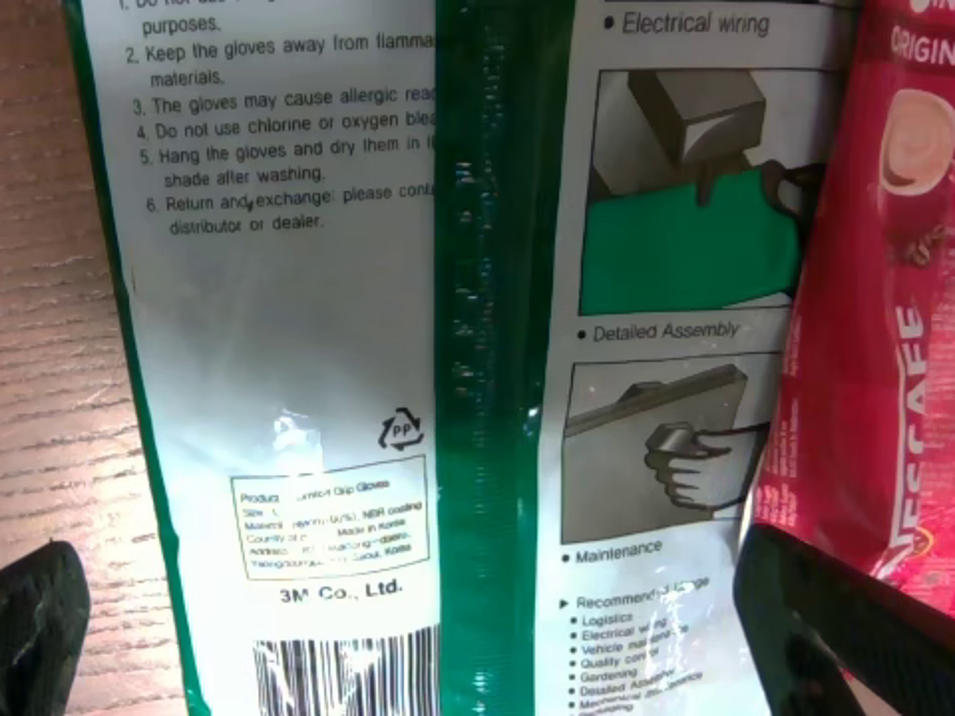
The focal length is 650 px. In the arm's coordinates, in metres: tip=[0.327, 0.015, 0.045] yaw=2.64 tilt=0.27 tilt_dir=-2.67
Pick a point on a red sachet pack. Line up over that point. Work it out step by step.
Red sachet pack: at (902, 470)
Where the gripper would land: (377, 521)
Gap right in the picture ≈ 0.084 m
Gap up in the picture ≈ 0.014 m
Picture right, in the arm's axes = (cos(yaw), sin(yaw)) = (cos(2.64), sin(2.64)) = (-0.877, 0.481)
Picture up, in the arm's axes = (-sin(yaw), cos(yaw)) = (-0.481, -0.877)
Move = gap right × picture right + gap up × picture up = 0.084 × (-0.877, 0.481) + 0.014 × (-0.481, -0.877) = (-0.080, 0.028) m
Target = tip + move = (0.327, 0.015) + (-0.080, 0.028) = (0.247, 0.043) m
Distance to move = √((-0.080)² + 0.028²) = 0.085 m
Lined up already (within 0.02 m)? 0.085 ≥ 0.02, so no
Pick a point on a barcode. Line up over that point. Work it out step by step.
Barcode: at (357, 677)
Where the gripper would land: (377, 521)
Gap right in the picture ≈ -0.004 m
Gap up in the picture ≈ -0.036 m
Picture right, in the arm's axes = (cos(yaw), sin(yaw)) = (cos(2.64), sin(2.64)) = (-0.877, 0.481)
Picture up, in the arm's axes = (-sin(yaw), cos(yaw)) = (-0.481, -0.877)
Move = gap right × picture right + gap up × picture up = -0.004 × (-0.877, 0.481) + (-0.036) × (-0.481, -0.877) = (0.021, 0.030) m
Target = tip + move = (0.327, 0.015) + (0.021, 0.030) = (0.348, 0.045) m
Distance to move = √(0.021² + 0.030²) = 0.037 m
Lined up already (within 0.02 m)? 0.037 ≥ 0.02, so no
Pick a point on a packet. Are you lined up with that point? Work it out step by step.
Packet: at (259, 100)
Where the gripper would land: (377, 521)
Gap right in the picture ≈ -0.018 m
Gap up in the picture ≈ 0.070 m
Picture right, in the arm's axes = (cos(yaw), sin(yaw)) = (cos(2.64), sin(2.64)) = (-0.877, 0.481)
Picture up, in the arm's axes = (-sin(yaw), cos(yaw)) = (-0.481, -0.877)
Move = gap right × picture right + gap up × picture up = -0.018 × (-0.877, 0.481) + 0.070 × (-0.481, -0.877) = (-0.018, -0.070) m
Target = tip + move = (0.327, 0.015) + (-0.018, -0.070) = (0.309, -0.055) m
Distance to move = √((-0.018)² + (-0.070)²) = 0.072 m
Lined up (within 0.02 m)? 0.072 ≥ 0.02, so no
